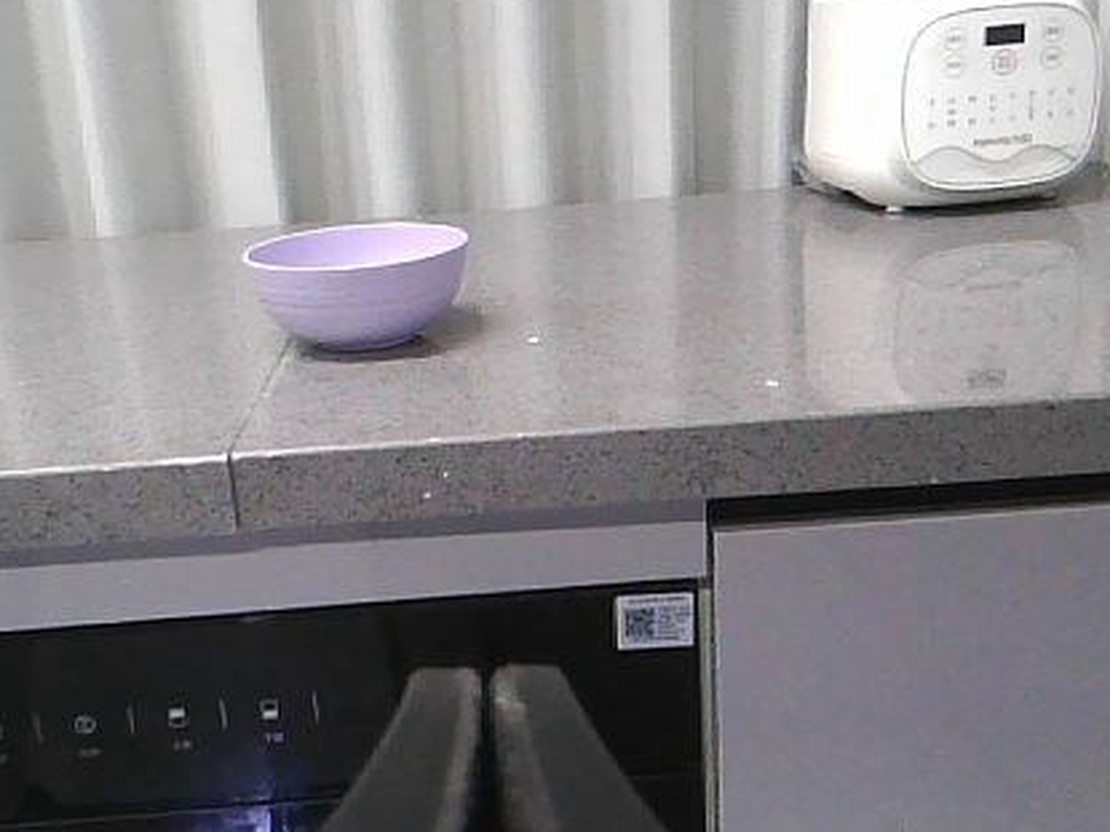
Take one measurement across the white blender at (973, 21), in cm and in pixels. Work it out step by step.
Real span ~ 21.7 cm
Opposite edges: (809, 21), (1095, 21)
Apparent span = 1095 - 809 = 286 px
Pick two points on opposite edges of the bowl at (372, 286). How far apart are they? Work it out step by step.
Real span ~ 11.5 cm
Opposite edges: (258, 286), (458, 286)
Apparent span = 458 - 258 = 200 px
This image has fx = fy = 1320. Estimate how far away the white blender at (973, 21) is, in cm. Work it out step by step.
Distance from the camera = focal length * real span / apparent span = 1320 * 21.7 / 286 = 100.2 cm
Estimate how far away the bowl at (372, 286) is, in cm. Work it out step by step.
Distance from the camera = focal length * real span / apparent span = 1320 * 11.5 / 200 = 75.9 cm
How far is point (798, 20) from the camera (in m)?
1.198
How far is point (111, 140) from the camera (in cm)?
122.6
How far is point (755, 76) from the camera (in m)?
1.239
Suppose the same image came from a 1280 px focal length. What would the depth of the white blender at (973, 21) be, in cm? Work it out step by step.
Distance from the camera = focal length * real span / apparent span = 1280 * 21.7 / 286 = 97.1 cm
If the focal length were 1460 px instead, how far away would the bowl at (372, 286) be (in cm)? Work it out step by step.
Distance from the camera = focal length * real span / apparent span = 1460 * 11.5 / 200 = 84.0 cm
